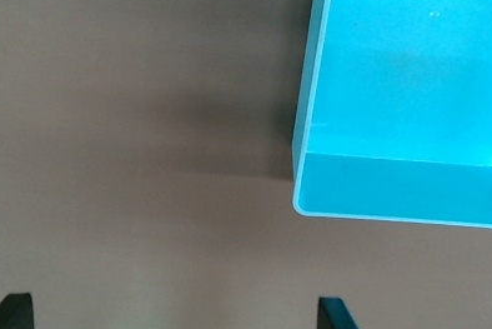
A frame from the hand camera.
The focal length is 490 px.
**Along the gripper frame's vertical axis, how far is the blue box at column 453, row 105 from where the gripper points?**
Up: 5.1 cm

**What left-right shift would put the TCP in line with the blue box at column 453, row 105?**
Right: 25.2 cm

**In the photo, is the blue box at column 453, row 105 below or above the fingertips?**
Above

